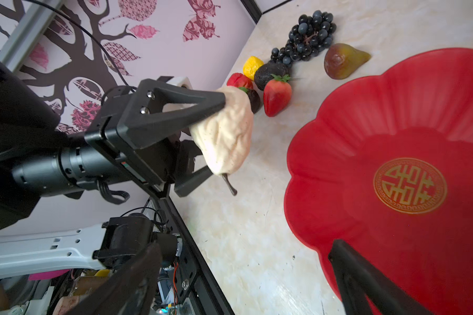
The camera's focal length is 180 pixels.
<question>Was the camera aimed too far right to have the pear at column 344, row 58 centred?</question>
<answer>no</answer>
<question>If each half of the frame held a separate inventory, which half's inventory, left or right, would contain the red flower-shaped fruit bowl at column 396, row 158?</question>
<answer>right</answer>
